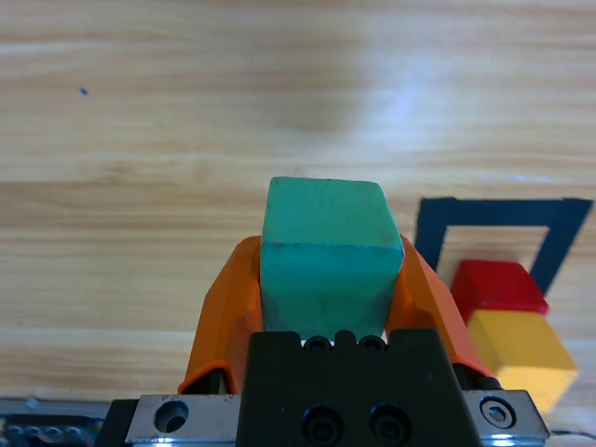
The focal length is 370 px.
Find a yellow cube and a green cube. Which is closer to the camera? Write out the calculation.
Yellow cube: at (521, 352), depth: about 18.9 cm
Green cube: at (323, 256), depth: about 10.6 cm
Depths: 10.6 < 18.9
Answer: green cube
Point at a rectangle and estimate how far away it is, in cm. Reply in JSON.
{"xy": [437, 228], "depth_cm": 23.3}
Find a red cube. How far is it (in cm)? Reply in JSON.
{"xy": [495, 286], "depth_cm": 22.5}
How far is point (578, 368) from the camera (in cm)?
30.4
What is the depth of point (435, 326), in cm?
9.3
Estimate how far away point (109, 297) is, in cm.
28.4
